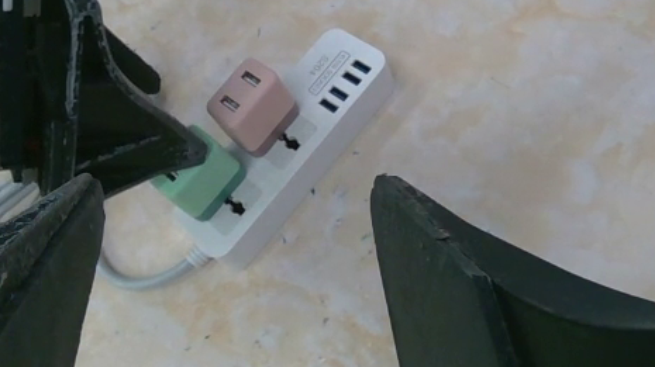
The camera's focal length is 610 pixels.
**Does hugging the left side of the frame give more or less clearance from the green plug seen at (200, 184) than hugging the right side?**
Less.

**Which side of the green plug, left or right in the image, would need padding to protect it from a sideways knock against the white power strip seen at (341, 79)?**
Right.

